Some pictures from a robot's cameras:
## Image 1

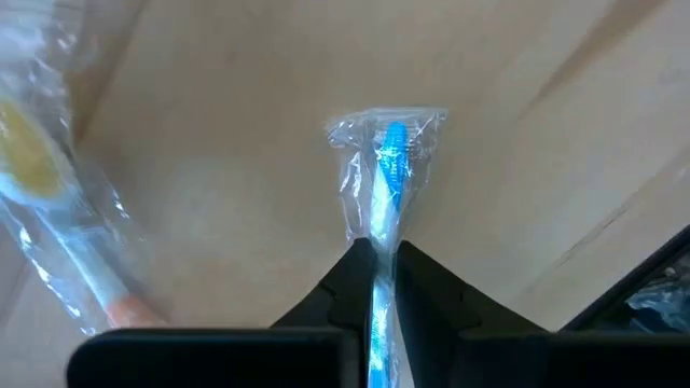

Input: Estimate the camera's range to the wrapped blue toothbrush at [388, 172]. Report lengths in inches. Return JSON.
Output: {"answer_in": 3.9}
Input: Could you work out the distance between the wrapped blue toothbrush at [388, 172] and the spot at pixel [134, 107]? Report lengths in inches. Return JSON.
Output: {"answer_in": 2.5}
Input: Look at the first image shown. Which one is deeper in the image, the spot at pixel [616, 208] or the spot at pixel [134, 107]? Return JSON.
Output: {"answer": "spot at pixel [616, 208]"}
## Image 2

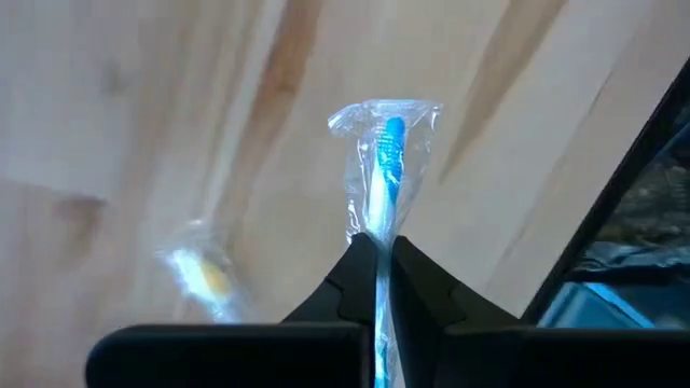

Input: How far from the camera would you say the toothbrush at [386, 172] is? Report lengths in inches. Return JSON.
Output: {"answer_in": 4.2}
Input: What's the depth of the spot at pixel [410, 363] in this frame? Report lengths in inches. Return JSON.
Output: {"answer_in": 3.0}
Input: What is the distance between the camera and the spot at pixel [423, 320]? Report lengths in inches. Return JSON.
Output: {"answer_in": 2.6}
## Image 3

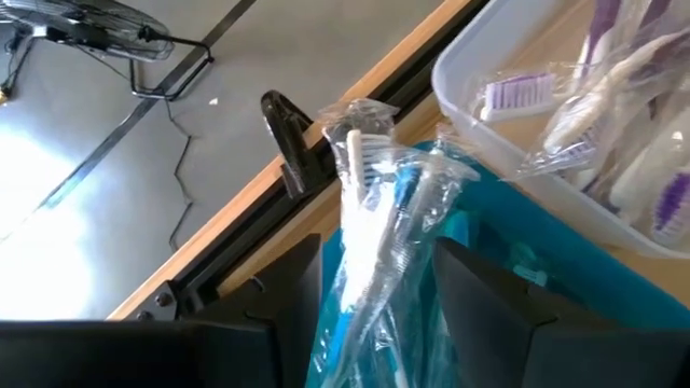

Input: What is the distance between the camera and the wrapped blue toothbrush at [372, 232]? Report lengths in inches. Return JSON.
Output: {"answer_in": 5.2}
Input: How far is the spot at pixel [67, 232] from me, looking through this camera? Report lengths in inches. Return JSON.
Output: {"answer_in": 62.7}
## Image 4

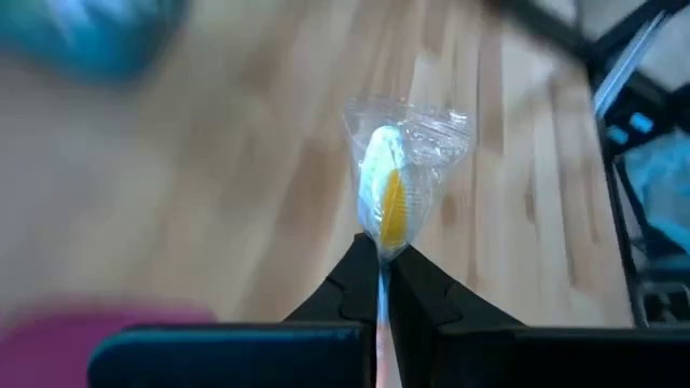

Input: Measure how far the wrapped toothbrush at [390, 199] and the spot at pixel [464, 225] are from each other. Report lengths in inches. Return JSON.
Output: {"answer_in": 10.2}
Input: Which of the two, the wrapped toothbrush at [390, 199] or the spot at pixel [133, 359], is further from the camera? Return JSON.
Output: {"answer": "wrapped toothbrush at [390, 199]"}
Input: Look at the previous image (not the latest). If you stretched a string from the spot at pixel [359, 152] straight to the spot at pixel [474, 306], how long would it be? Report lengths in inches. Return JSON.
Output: {"answer_in": 2.6}
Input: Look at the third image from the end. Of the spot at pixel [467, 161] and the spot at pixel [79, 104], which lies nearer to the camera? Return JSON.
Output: {"answer": "spot at pixel [79, 104]"}
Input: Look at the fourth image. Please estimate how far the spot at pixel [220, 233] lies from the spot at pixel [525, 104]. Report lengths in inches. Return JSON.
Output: {"answer_in": 17.0}
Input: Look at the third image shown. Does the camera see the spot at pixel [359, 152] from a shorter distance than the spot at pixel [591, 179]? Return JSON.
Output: {"answer": true}
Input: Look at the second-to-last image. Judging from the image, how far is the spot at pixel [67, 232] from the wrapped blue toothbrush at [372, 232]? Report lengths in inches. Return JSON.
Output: {"answer_in": 77.2}
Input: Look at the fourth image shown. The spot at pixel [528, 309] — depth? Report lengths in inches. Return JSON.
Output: {"answer_in": 12.8}
